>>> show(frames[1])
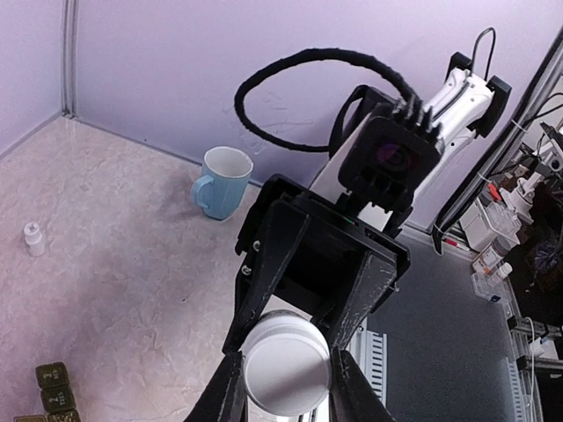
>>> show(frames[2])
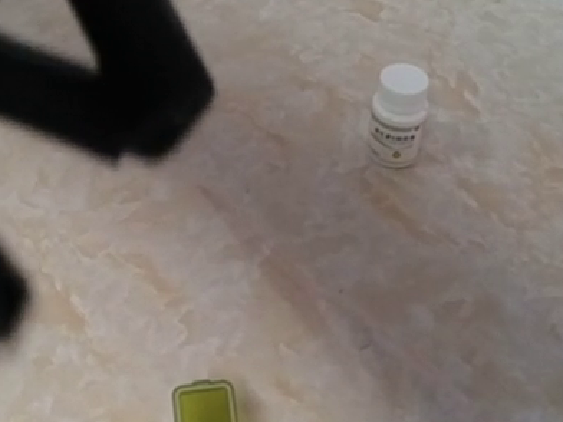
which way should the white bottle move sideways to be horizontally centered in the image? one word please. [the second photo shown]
Left.
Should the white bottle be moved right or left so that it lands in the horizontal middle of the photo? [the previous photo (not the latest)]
Left.
